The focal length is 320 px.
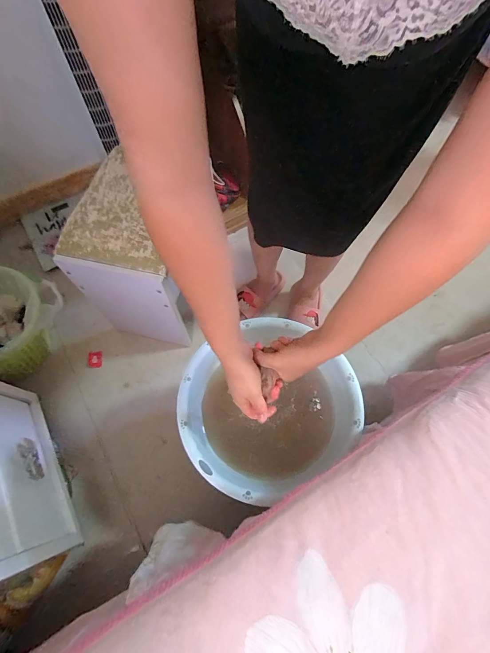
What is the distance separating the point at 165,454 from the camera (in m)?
0.88

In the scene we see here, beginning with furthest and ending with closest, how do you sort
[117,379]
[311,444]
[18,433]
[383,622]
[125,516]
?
[117,379], [125,516], [18,433], [311,444], [383,622]

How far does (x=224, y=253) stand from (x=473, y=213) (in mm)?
243

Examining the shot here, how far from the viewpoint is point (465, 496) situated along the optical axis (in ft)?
1.21

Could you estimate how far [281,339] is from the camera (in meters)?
0.49

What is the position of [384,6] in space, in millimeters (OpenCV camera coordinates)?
(97, -224, 221)

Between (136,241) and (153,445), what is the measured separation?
56.0 centimetres

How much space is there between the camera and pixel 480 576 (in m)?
0.34

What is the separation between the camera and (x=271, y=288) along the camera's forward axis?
3.171ft

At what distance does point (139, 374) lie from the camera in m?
0.94

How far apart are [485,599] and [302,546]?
0.629ft

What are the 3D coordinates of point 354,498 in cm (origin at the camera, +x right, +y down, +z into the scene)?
(13.2, 20.8, 38.2)

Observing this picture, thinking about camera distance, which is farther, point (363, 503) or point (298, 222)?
point (298, 222)

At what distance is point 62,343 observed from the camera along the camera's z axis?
93.4 cm

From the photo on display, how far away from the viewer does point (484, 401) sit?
0.43m

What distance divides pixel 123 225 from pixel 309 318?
0.56 m

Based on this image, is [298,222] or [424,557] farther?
[298,222]

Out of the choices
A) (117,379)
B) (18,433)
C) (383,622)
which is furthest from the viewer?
(117,379)

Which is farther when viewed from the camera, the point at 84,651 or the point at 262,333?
the point at 262,333

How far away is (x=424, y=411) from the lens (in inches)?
17.55

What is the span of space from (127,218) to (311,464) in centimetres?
60.2

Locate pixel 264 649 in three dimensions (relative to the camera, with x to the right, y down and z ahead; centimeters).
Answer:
(2.0, 33.0, 32.3)

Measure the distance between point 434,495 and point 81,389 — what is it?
890 millimetres
